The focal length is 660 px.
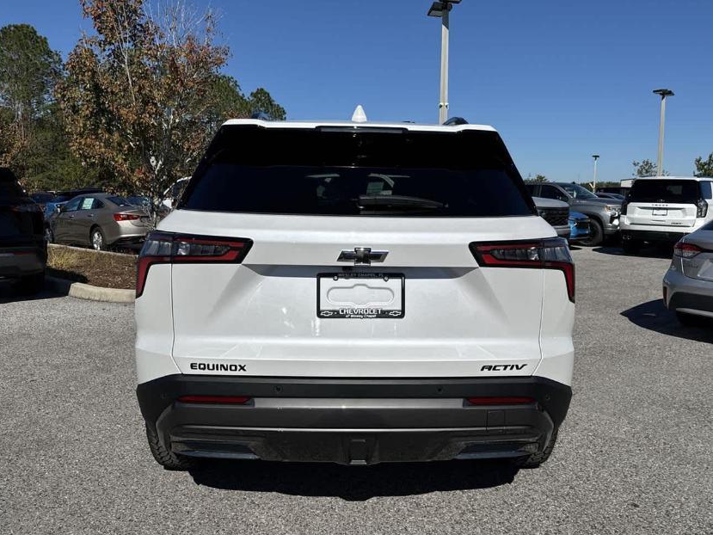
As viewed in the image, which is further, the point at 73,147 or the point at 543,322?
the point at 73,147

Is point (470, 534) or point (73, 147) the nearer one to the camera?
point (470, 534)

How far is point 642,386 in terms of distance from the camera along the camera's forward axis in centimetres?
535

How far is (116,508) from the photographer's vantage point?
318cm

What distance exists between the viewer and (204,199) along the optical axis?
2.90 metres

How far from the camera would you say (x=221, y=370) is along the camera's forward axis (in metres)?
2.68

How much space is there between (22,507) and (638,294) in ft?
30.8

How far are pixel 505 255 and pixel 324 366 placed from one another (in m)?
0.86

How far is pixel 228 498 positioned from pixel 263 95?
68.5 meters

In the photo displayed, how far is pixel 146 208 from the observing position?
14.9 m

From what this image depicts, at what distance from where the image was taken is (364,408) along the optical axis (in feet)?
8.69

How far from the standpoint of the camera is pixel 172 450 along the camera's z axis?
285 centimetres

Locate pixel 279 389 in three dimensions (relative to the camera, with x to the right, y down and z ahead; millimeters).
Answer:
(-309, 488, 2650)

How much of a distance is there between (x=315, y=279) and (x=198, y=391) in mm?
661

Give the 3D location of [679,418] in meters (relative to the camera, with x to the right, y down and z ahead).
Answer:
(2.25, 1.05, 4.56)

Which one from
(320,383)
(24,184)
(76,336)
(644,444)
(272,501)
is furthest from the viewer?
(24,184)

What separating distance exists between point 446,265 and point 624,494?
171 cm

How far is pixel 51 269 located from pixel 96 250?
7.49ft

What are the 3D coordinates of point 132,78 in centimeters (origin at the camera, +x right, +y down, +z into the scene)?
(-393, -332, 1173)

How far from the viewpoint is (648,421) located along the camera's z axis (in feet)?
14.8

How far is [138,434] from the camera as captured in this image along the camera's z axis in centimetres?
415

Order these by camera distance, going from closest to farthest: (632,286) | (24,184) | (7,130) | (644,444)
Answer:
1. (644,444)
2. (632,286)
3. (7,130)
4. (24,184)
